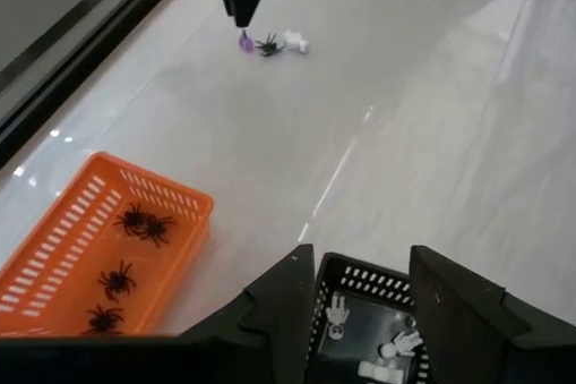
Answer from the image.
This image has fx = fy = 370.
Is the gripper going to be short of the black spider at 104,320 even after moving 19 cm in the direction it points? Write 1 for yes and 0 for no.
0
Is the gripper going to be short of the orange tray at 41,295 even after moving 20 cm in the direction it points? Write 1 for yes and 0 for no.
0
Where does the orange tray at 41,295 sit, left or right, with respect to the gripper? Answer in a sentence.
Relative to the gripper, the orange tray at 41,295 is on the left.
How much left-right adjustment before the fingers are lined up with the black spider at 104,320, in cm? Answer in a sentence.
The horizontal offset in the image from the tool tip to the black spider at 104,320 is 19.5 cm to the left.
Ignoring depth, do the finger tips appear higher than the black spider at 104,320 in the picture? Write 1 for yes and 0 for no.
1.
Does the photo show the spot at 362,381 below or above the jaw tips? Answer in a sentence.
The spot at 362,381 appears below the jaw tips in the photo.
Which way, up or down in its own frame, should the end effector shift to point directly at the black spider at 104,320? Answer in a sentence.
In the tool frame, pointing straight at the black spider at 104,320 requires the gripper to move down.
